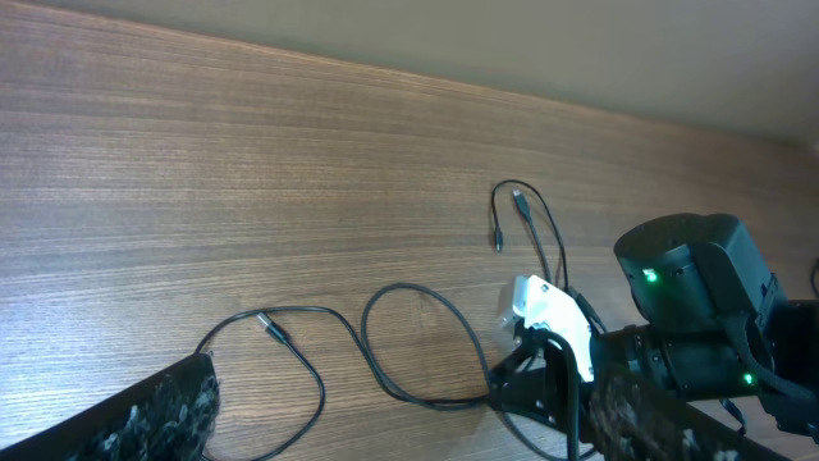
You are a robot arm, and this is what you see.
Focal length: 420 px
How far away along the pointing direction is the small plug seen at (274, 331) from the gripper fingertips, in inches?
Around 8 inches forward.

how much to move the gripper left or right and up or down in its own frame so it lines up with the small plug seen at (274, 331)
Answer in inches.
Go 4 inches left and 6 inches down.

